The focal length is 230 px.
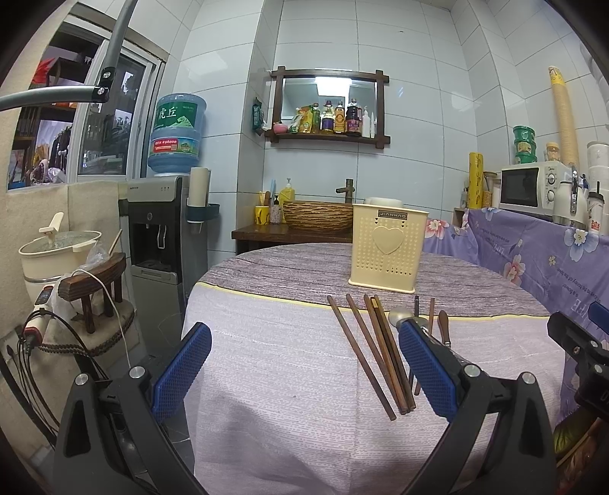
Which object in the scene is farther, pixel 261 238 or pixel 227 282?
pixel 261 238

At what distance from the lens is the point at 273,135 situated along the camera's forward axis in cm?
130.6

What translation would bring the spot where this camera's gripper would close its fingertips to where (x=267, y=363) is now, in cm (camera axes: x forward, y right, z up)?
(8.8, -3.8, -7.5)

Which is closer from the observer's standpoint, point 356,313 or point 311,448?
point 311,448

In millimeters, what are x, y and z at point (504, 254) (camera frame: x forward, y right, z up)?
(759, 894, 2)

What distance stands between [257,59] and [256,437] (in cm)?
152.6

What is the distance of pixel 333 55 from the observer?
117.0 centimetres

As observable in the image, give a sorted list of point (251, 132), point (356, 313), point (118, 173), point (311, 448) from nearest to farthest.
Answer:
point (311, 448)
point (356, 313)
point (118, 173)
point (251, 132)

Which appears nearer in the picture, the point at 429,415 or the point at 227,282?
the point at 429,415

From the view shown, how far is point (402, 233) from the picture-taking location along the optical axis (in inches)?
15.35

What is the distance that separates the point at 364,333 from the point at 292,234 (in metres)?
0.79

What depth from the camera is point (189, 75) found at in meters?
0.94

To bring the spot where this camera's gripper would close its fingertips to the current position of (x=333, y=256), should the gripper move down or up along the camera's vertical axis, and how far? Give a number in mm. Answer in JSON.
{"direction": "up", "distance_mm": 33}

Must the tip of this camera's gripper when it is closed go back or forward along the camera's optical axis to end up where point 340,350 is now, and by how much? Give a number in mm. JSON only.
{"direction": "forward", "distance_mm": 116}

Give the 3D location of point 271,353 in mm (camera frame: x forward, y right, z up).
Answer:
(234, -36, -105)

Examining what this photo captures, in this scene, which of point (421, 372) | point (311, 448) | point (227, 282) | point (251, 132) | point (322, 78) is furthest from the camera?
point (322, 78)

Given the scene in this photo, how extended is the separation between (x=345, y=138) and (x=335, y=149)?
103 millimetres

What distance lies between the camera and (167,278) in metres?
0.89

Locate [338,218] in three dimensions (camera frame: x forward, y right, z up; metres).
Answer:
(1.044, 0.154, 0.168)

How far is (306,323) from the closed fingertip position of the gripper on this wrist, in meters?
0.18

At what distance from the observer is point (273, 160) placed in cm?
140.3

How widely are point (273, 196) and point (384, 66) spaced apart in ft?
4.04

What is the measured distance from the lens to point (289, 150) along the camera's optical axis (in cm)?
137.8

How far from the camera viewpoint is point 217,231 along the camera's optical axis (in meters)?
1.13

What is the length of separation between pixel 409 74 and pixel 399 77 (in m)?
0.10

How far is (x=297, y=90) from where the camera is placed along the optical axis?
4.219 feet

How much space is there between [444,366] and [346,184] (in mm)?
1337
